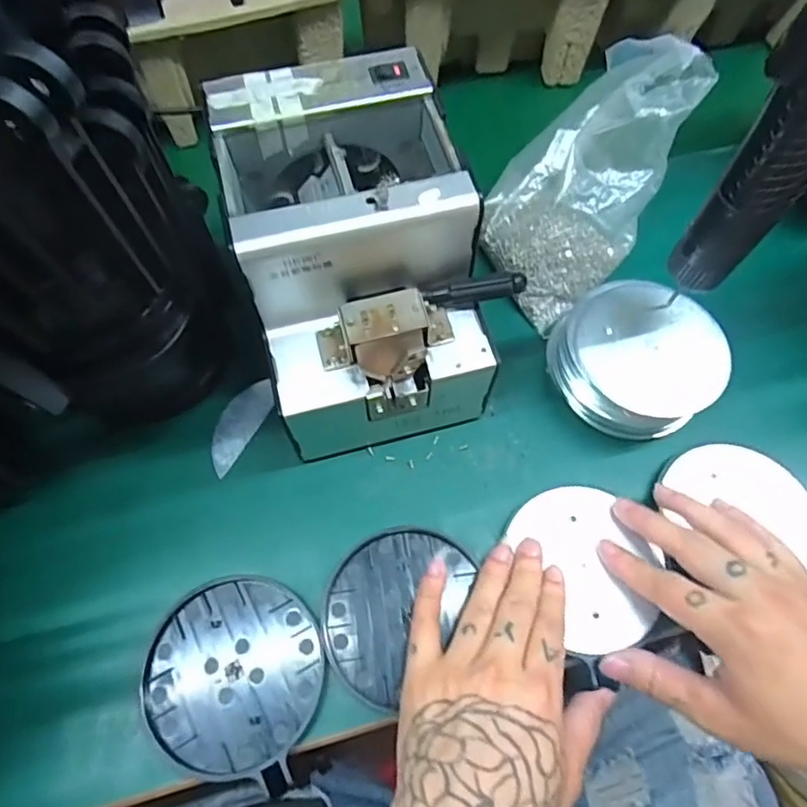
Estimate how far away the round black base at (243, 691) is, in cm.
31.8
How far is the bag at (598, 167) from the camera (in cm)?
41.2
